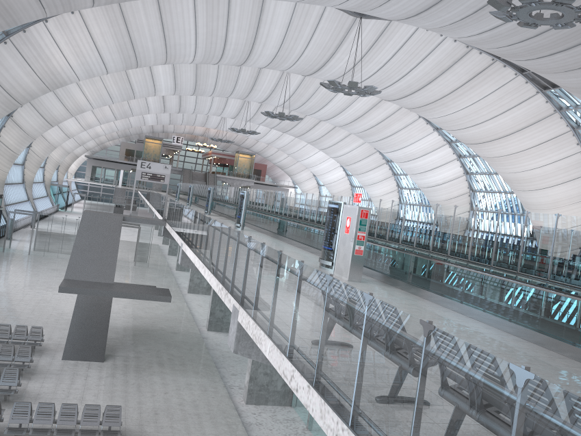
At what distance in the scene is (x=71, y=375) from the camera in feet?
66.5

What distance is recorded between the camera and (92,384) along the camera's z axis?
19.7m

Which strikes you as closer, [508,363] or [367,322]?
[508,363]

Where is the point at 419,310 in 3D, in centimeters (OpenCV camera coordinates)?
(245, 175, 1149)

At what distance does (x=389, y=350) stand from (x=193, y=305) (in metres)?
32.1

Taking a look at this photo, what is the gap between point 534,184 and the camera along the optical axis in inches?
2012

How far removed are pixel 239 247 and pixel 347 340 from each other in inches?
205

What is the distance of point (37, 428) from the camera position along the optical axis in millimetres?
14924

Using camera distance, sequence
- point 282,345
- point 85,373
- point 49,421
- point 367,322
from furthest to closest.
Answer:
point 85,373 → point 49,421 → point 282,345 → point 367,322

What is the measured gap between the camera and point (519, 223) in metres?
13.0

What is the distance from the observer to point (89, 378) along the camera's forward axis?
20.2 m

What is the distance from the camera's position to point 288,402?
2041cm

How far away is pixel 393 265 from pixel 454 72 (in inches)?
1259

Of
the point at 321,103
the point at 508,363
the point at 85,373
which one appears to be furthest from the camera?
the point at 321,103

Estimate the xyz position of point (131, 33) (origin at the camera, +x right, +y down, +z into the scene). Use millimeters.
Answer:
(-10144, -11817, 38770)

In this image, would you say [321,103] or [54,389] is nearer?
[54,389]

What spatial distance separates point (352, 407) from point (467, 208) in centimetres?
1110

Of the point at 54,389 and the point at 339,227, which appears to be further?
the point at 54,389

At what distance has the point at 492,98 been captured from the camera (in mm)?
45191

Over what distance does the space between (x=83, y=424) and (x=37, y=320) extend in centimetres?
1281

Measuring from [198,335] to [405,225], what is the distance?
13570 millimetres

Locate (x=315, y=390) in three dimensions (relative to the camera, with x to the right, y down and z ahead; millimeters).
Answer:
(229, 1589, 5639)

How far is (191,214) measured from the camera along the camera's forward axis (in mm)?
17677
